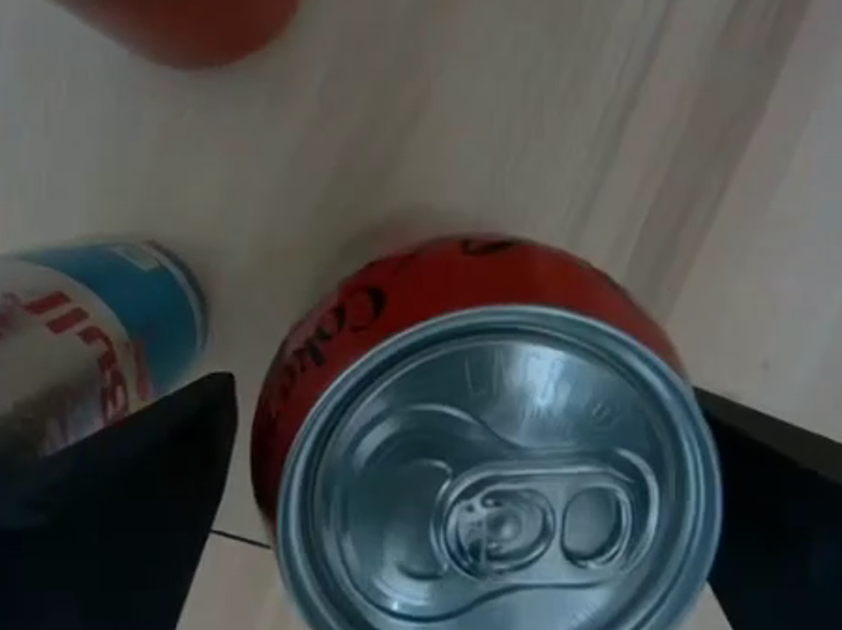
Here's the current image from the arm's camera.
(1) how far left-right is the red can near column 195, row 14 relative to the hand
In inches, please.
Solution: 2.1 in left
(2) remaining gripper advance to the red can near column 195, row 14? In inches, please.
Solution: 1.6 in
